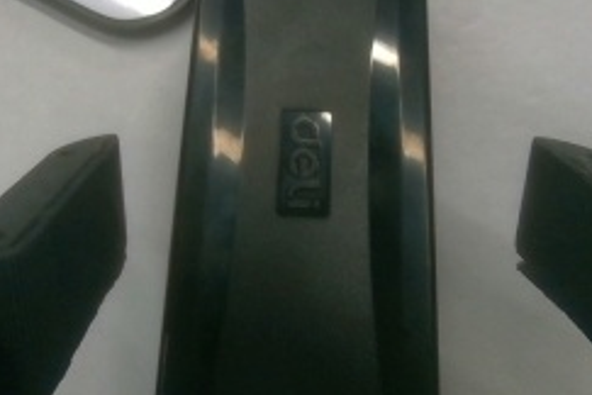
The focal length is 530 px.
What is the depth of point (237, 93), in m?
0.110
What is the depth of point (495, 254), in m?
0.127
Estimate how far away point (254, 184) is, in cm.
10.4
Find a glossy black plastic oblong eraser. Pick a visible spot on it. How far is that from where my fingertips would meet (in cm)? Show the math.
Where the fingertips would meet: at (313, 157), depth ~ 11.2 cm
Glossy black plastic oblong eraser: at (300, 335), depth ~ 9.7 cm
Ahead = object depth - fingertip depth = 9.7 - 11.2 = -1.5 cm
Right of the fingertips ~ -0.4 cm
Down from the fingertips ~ 3.2 cm
Distance = sqrt(ahead**2 + right**2 + down**2) = sqrt((-1.5)**2 + (-0.4)**2 + 3.2**2) = 3.6 cm
